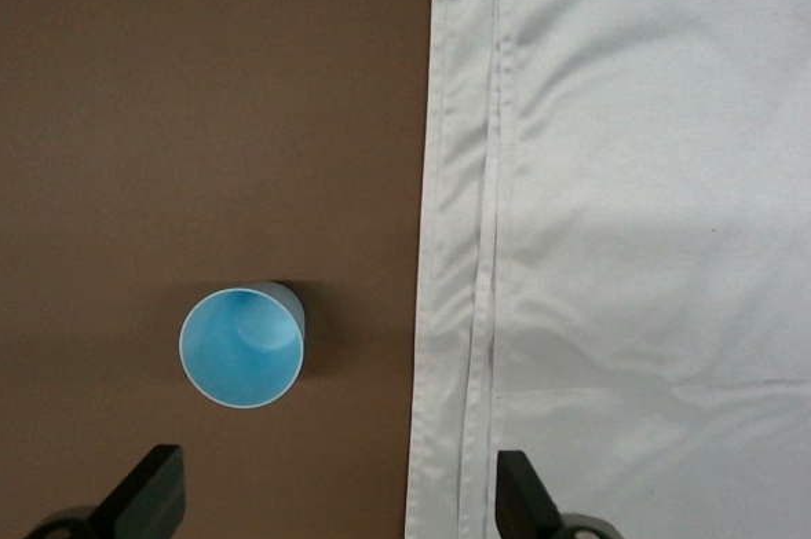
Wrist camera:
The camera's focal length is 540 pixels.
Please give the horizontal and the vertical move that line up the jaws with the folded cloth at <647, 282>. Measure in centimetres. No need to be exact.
right 22 and up 3
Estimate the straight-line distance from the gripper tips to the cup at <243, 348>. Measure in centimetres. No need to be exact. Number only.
25
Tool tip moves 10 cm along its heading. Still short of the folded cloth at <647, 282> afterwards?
Yes.
